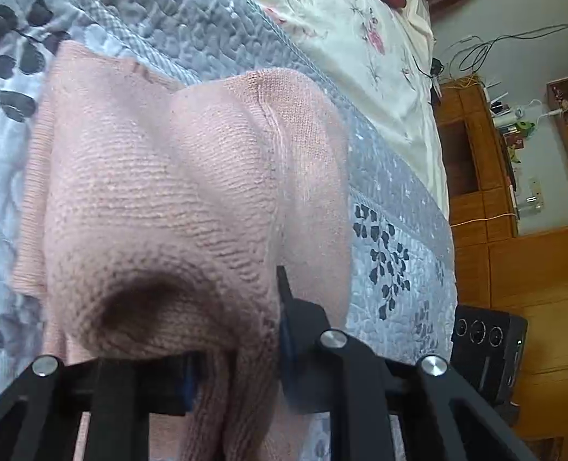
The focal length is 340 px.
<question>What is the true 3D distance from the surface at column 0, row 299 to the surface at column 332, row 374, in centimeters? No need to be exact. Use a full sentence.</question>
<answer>The real-world distance between the surface at column 0, row 299 and the surface at column 332, row 374 is approximately 16 centimeters.</answer>
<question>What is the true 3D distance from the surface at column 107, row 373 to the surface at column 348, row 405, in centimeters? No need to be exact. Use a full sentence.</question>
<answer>The real-world distance between the surface at column 107, row 373 and the surface at column 348, row 405 is approximately 6 centimeters.</answer>
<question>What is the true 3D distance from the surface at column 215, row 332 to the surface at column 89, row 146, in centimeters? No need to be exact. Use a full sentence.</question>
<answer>The real-world distance between the surface at column 215, row 332 and the surface at column 89, row 146 is approximately 6 centimeters.</answer>
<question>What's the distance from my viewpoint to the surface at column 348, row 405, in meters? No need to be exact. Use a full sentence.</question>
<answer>The surface at column 348, row 405 lies at roughly 0.07 meters from the camera.</answer>
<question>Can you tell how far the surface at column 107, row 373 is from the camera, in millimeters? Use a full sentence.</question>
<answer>From the lens, the surface at column 107, row 373 is about 68 millimeters away.</answer>
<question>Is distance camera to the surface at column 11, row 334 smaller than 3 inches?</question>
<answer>No</answer>
